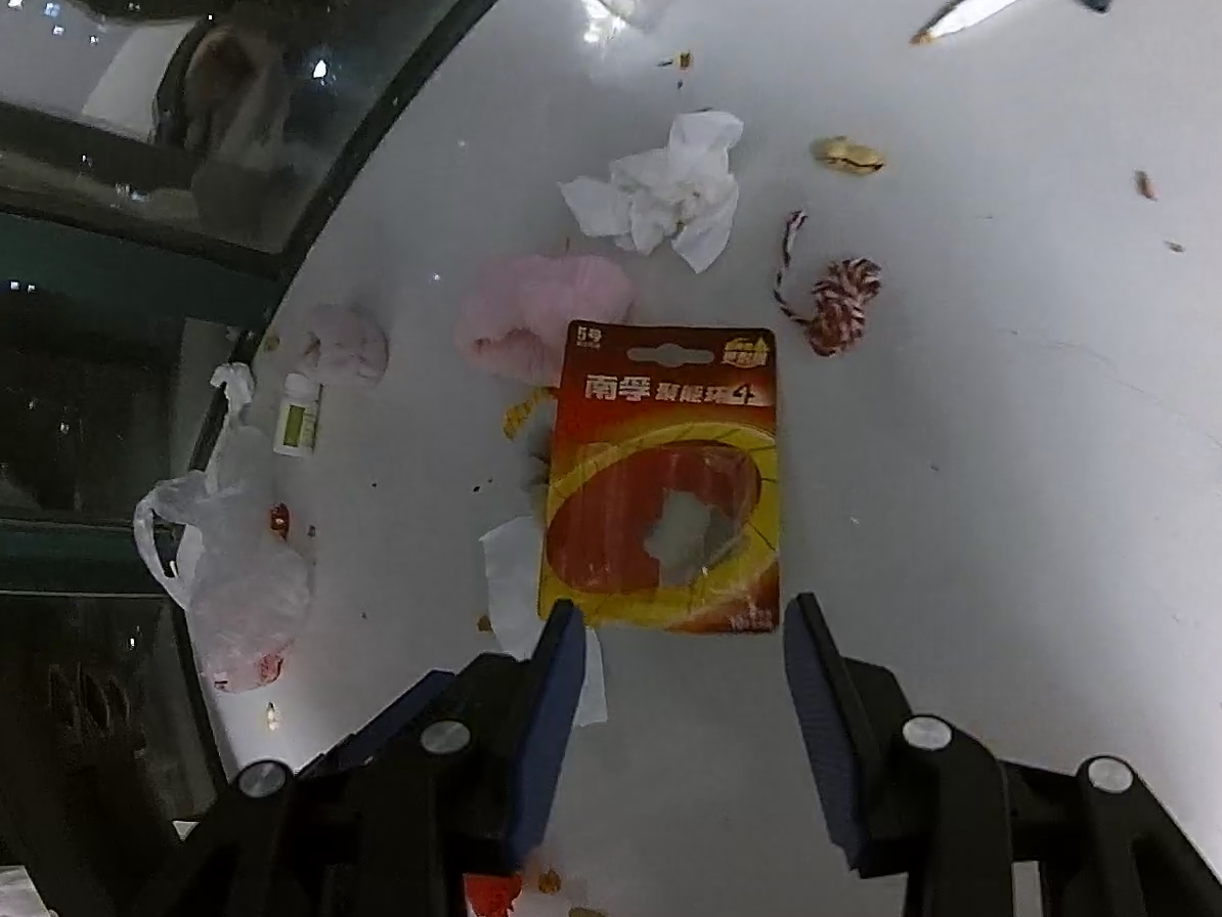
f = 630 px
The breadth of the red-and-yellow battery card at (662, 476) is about 8 cm.
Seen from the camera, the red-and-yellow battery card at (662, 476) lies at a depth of 22 cm.
